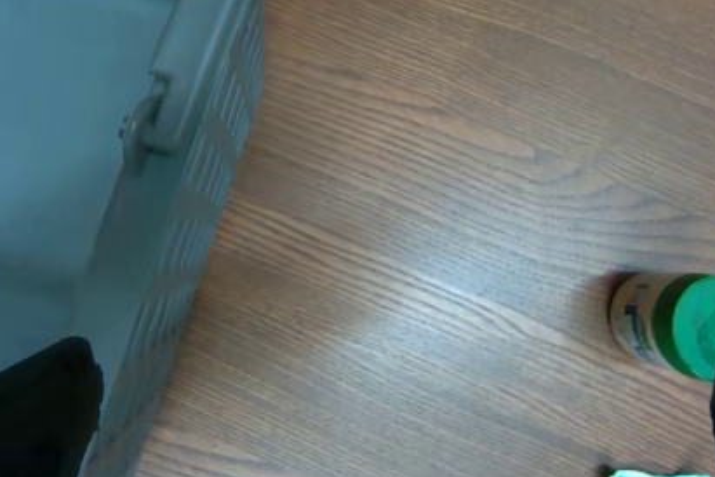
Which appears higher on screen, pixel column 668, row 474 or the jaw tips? The jaw tips
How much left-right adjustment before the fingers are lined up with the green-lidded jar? Right by 6.2 inches
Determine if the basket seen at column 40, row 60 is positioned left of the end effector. Yep
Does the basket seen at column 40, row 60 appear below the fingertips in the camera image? Nope
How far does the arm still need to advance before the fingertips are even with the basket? About 13.2 inches
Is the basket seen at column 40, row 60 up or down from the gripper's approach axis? Down
